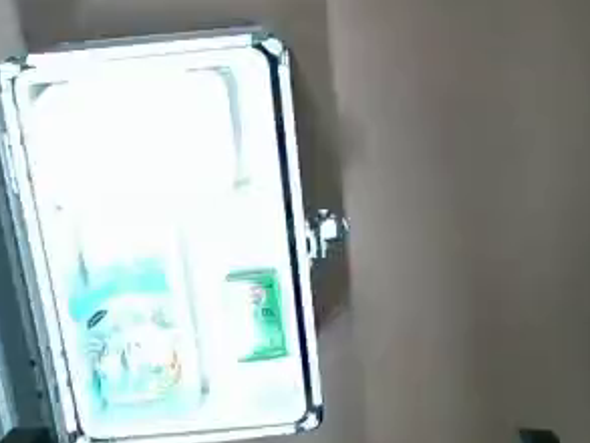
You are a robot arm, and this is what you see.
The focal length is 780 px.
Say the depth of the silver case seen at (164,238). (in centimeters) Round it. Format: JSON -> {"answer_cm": 50}
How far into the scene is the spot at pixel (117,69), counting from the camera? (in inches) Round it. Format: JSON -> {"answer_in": 17}
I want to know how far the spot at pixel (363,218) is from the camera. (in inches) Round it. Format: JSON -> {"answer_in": 23}
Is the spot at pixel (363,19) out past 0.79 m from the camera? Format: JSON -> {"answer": false}
